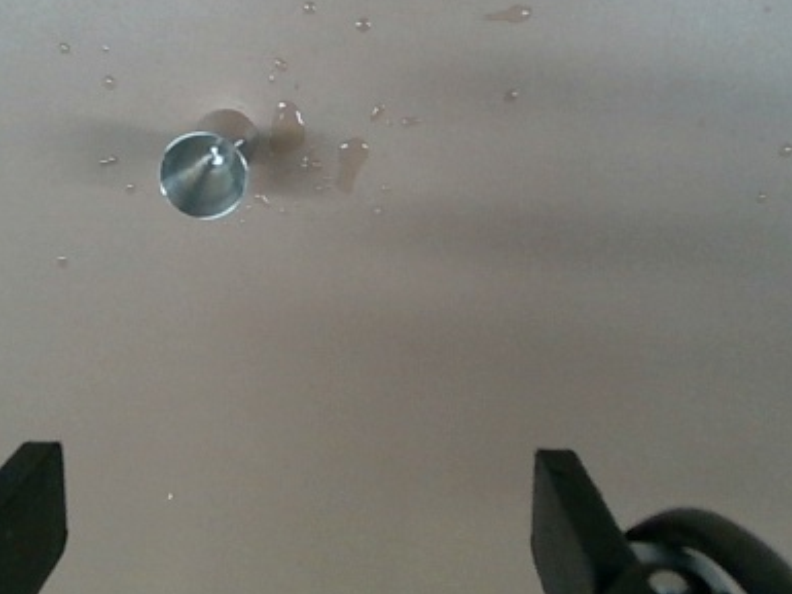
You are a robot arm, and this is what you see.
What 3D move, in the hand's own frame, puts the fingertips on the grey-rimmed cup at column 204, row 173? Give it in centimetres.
7.0 cm to the left, then 4.6 cm up, then 27.8 cm forward.
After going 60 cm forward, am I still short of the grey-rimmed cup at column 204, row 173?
No.
